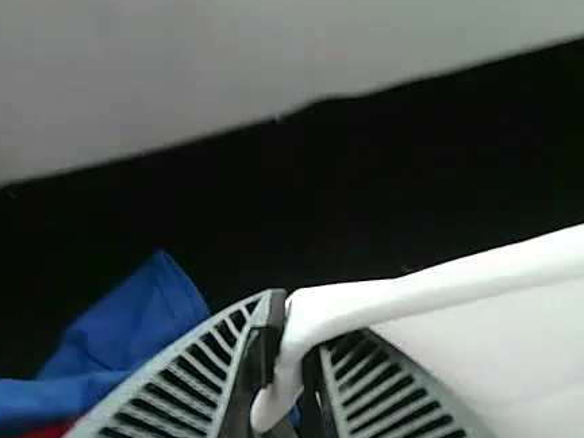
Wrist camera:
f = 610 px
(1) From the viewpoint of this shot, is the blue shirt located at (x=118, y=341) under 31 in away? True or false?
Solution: true
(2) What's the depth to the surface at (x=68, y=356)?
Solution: around 20.2 in
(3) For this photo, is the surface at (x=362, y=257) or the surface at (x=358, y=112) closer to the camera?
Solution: the surface at (x=362, y=257)
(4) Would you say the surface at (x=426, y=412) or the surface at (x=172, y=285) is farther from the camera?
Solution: the surface at (x=172, y=285)
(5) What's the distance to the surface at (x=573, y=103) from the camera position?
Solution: around 20.2 in
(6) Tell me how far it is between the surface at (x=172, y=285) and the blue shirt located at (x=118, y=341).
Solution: around 2.3 in
